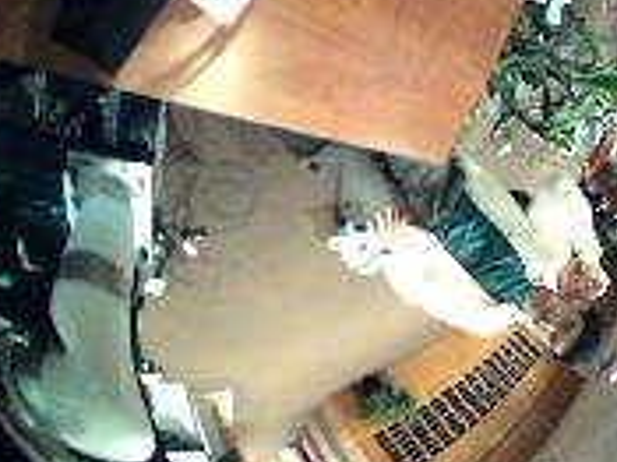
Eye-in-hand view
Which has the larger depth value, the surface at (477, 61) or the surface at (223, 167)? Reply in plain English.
The more distant is the surface at (223, 167).
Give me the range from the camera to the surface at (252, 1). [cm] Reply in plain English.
I'd say 20.4 centimeters.
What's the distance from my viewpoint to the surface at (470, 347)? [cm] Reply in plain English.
412.8 centimeters from the camera.
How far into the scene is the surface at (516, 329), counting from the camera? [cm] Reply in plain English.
Roughly 402.4 centimeters from the viewpoint.
